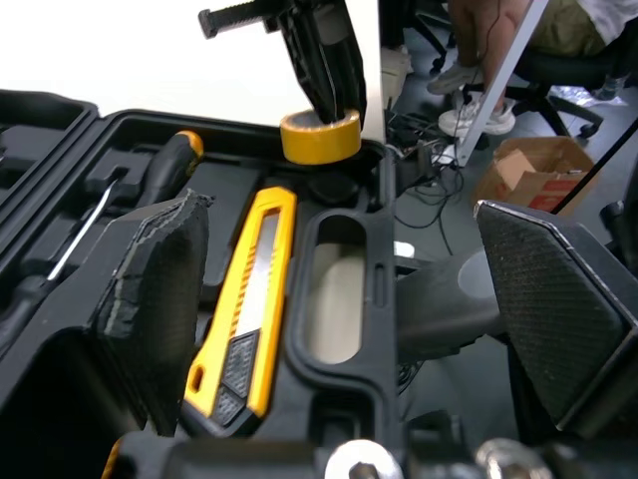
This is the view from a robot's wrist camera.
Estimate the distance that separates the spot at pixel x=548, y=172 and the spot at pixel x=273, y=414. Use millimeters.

1360 millimeters

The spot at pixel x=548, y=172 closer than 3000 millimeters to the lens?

Yes

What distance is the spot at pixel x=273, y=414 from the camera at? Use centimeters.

16.0 centimeters

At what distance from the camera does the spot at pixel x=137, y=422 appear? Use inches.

2.5 inches

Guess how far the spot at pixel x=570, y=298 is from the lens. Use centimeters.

6.6 centimeters

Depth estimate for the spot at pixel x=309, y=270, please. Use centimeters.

19.3 centimeters

